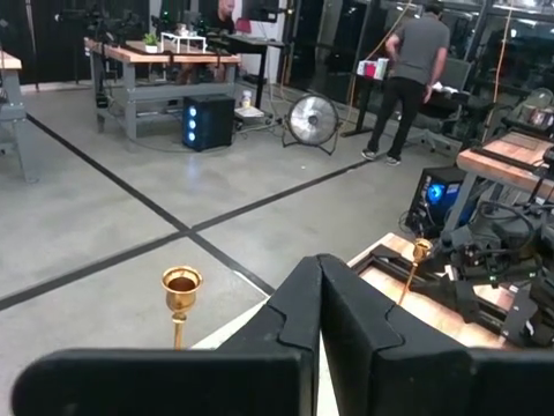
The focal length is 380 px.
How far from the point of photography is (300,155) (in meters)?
3.945

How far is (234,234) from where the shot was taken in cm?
248.0

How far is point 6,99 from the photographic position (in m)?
2.382

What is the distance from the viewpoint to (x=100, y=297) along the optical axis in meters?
1.829

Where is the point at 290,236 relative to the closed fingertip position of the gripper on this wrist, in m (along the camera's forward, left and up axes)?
(2.436, -0.079, -0.173)

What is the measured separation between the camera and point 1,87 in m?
2.426

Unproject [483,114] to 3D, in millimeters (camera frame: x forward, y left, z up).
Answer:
(4042, -2275, 1025)

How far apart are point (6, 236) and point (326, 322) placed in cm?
256.0

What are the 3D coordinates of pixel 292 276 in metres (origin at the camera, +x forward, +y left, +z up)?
(0.089, -0.004, -0.016)

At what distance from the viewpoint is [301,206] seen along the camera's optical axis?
116.80 inches

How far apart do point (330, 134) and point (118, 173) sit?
89.08 inches

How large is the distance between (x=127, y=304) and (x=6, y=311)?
50.4cm

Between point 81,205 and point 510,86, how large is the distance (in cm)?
438.6

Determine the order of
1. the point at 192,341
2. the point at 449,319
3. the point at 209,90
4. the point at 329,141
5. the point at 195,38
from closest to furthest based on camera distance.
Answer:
the point at 449,319 < the point at 192,341 < the point at 195,38 < the point at 209,90 < the point at 329,141

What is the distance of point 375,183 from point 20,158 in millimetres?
2934

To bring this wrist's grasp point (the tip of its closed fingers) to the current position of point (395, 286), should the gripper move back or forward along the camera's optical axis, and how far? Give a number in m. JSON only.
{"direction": "forward", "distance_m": 0.742}

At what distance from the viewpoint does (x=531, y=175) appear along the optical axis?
176.2cm

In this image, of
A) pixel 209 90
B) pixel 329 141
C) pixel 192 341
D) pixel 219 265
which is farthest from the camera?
pixel 329 141

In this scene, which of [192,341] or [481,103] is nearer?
[192,341]

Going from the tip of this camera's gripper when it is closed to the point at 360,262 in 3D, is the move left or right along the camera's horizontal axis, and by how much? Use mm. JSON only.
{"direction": "right", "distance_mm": 188}

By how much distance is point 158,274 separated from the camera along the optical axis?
6.692 feet

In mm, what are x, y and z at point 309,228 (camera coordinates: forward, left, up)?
(2675, -237, -145)

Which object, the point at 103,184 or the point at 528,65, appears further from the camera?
the point at 528,65

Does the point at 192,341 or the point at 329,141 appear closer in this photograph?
the point at 192,341

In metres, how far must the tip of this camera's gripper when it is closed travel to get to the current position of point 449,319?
0.786

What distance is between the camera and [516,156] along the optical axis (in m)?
2.002

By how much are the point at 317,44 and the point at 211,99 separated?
7.192ft
